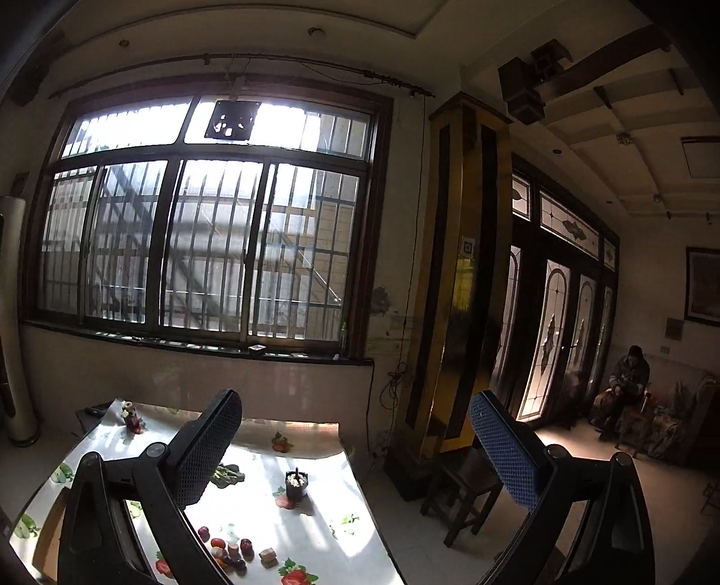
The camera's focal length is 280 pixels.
Camera distance of point (x=175, y=151)? No need to be exact.
Answer: 4 ft
Guess how far point (x=377, y=460) is from the lens. No need to be exact.
Answer: 6 ft
Need to know if point (x=354, y=197) is further from the camera than point (x=417, y=543). Return a boolean.
Answer: True
Is point (x=386, y=434) farther from the camera than point (x=493, y=152), or is it the other way around?
Answer: Point (x=386, y=434)
Length of the straight line joining point (x=377, y=460) and point (x=175, y=151)? No need to be exact.
Answer: 8 ft
So how far away from us is point (x=365, y=286) in this picture? No need to be exact.
Answer: 5 ft
